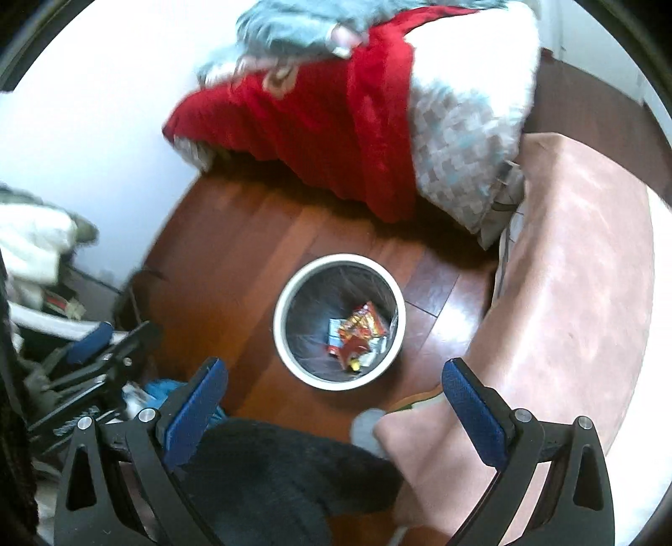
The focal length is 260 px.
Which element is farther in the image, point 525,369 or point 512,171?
point 512,171

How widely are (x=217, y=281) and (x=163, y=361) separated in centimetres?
48.5

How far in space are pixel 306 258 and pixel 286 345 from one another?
0.438 m

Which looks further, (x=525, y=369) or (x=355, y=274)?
(x=355, y=274)

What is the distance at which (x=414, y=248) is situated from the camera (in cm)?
74.1

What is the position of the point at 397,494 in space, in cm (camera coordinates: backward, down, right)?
(-30.1, 33.0, 10.0)

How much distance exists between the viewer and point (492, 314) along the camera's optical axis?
301 mm

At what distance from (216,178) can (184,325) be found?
2.878ft

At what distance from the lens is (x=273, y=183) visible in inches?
43.03

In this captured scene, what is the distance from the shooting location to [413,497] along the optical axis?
0.188 metres

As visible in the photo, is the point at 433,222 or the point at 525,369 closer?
the point at 525,369

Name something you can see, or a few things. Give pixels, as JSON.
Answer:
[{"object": "crumpled blue garment", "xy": [164, 389]}]

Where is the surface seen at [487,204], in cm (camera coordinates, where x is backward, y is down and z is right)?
(-44.3, -16.3, 31.1)

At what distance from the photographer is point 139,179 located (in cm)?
104.1

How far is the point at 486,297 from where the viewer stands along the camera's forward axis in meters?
0.614

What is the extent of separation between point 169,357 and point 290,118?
3.512 ft

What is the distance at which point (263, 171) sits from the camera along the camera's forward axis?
1163 millimetres

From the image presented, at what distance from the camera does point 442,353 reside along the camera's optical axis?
0.612 metres
